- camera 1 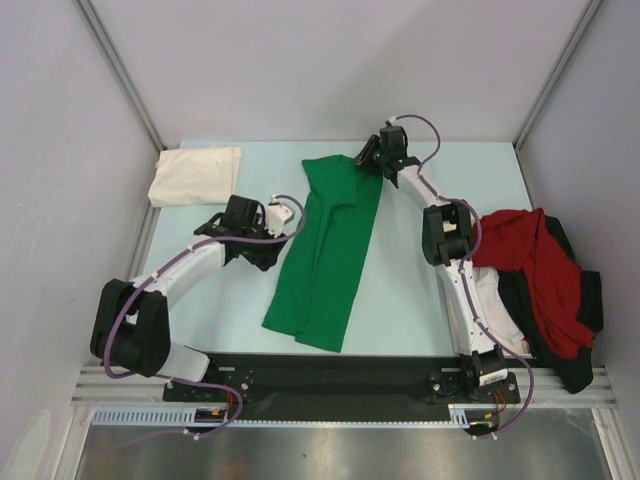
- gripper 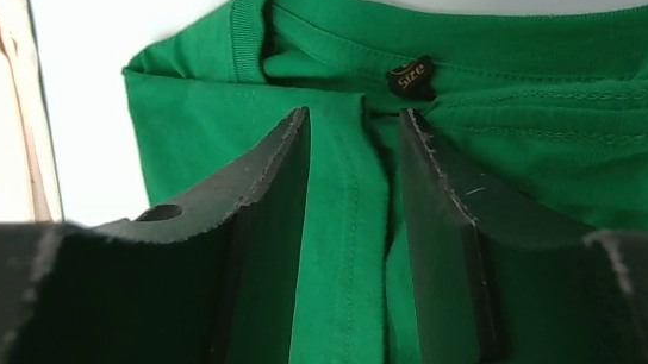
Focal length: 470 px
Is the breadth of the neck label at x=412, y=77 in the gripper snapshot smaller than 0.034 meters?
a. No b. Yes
b.
